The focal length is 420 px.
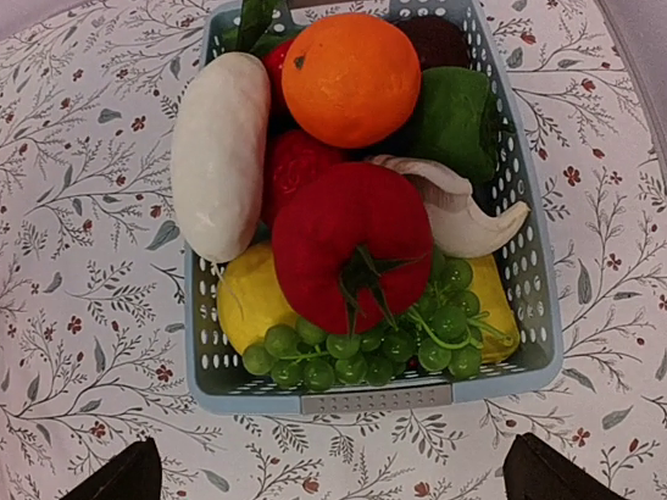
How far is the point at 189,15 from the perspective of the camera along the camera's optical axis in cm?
39.5

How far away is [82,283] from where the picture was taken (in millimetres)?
330

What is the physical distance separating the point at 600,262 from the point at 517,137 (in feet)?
0.46

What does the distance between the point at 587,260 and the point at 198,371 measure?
11.50 inches

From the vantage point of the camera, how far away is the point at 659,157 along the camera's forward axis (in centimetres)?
31.5

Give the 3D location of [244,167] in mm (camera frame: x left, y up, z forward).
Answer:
(45, 42, 205)

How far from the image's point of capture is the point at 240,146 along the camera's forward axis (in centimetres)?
20.5

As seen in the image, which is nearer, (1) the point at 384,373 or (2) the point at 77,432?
(1) the point at 384,373

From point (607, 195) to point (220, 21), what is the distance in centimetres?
34.7

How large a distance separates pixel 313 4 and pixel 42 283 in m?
0.35

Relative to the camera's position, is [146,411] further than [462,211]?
Yes

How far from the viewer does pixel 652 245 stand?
0.28m

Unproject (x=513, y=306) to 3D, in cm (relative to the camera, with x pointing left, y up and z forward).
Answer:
(-12.1, -3.8, 26.0)

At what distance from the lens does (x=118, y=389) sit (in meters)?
0.30

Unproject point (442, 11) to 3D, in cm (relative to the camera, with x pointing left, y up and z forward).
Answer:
(-8.8, 19.2, 29.1)

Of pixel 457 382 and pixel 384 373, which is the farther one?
pixel 384 373

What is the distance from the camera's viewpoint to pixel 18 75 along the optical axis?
0.42 m

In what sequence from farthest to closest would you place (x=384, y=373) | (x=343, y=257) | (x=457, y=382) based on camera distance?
(x=384, y=373) > (x=457, y=382) > (x=343, y=257)

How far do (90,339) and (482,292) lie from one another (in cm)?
31.6

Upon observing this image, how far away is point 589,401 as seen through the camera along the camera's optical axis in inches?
10.33

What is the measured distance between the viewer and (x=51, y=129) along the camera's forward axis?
381 mm

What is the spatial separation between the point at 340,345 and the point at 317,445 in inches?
4.46

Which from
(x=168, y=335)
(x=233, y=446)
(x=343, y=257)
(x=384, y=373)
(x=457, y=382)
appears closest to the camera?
(x=343, y=257)
